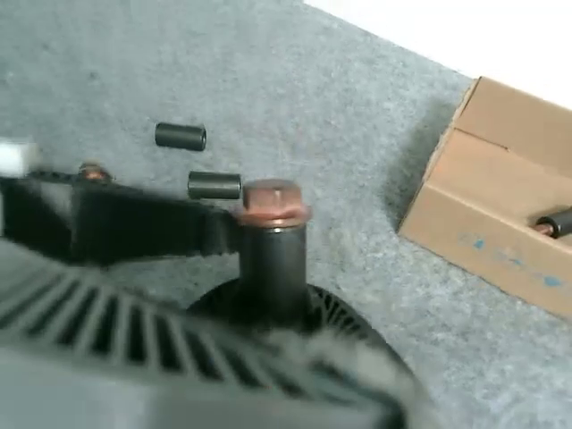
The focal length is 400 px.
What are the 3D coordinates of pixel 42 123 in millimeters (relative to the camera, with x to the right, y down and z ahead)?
(-188, -67, 299)

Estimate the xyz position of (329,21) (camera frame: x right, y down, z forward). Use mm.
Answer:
(37, -224, 469)

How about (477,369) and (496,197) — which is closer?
(477,369)

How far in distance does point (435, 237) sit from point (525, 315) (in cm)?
7.0

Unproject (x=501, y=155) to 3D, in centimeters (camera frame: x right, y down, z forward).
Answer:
(17.5, -5.0, 34.6)

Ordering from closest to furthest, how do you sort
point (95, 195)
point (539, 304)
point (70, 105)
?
point (95, 195)
point (539, 304)
point (70, 105)

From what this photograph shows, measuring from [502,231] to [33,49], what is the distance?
404 mm

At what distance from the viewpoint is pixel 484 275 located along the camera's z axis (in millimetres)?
258

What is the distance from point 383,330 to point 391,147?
0.543 ft

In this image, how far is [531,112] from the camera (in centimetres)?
32.2

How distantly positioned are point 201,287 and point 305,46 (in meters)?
0.299

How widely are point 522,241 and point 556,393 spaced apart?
83 millimetres

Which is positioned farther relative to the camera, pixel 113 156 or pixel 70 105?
pixel 70 105

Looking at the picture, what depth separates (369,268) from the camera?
9.94 inches

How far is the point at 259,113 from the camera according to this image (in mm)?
340

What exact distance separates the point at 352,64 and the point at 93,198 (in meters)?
0.355

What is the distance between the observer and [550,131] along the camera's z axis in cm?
32.4

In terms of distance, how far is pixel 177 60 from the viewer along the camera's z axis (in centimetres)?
37.4

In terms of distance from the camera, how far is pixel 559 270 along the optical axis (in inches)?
8.93

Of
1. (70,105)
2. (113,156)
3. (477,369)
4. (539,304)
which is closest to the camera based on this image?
(477,369)

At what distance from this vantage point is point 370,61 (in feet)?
1.395

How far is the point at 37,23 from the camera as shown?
1.260ft
